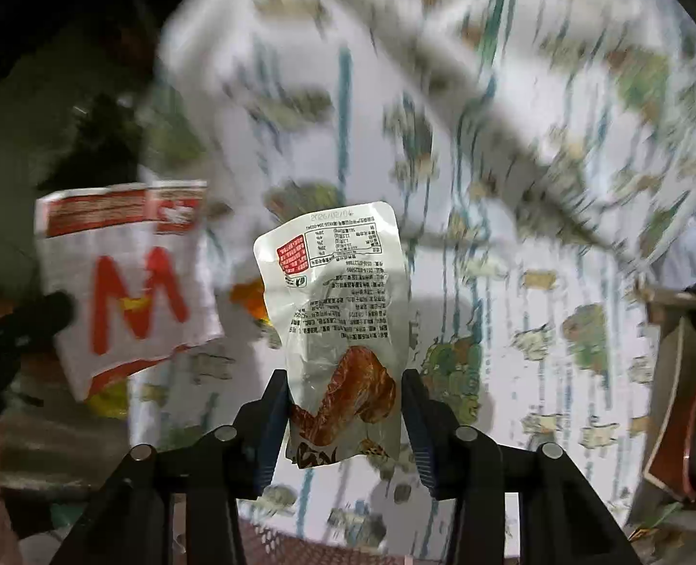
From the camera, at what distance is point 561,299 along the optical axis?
0.256 m

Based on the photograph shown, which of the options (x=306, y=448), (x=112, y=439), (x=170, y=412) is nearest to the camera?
(x=306, y=448)

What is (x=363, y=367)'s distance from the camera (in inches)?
4.49

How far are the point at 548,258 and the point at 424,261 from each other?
0.451 ft

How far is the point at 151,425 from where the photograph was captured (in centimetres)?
23.9

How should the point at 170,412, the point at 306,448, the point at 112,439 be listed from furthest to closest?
the point at 112,439 > the point at 170,412 > the point at 306,448

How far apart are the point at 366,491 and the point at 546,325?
0.757 feet

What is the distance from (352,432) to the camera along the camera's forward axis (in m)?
0.108

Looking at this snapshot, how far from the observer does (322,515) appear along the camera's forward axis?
192 mm

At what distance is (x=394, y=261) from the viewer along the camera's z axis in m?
0.131

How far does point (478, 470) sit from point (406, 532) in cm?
20.0

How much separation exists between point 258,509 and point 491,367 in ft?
0.812

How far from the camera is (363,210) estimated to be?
0.135 meters

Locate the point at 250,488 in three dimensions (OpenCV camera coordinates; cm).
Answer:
(-2.5, 5.2, 6.0)

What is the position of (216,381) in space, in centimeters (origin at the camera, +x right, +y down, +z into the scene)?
(-12.9, 9.5, 25.9)

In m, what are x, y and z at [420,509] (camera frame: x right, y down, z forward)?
(0.061, 0.186, 0.187)

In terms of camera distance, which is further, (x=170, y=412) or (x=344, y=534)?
(x=170, y=412)

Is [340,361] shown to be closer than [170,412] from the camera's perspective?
Yes

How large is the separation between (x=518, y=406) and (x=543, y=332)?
0.080 metres

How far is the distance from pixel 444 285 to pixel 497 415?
134mm

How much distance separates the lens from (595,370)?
0.217m

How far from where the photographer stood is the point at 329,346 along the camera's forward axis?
116mm

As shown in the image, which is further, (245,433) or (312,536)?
(312,536)
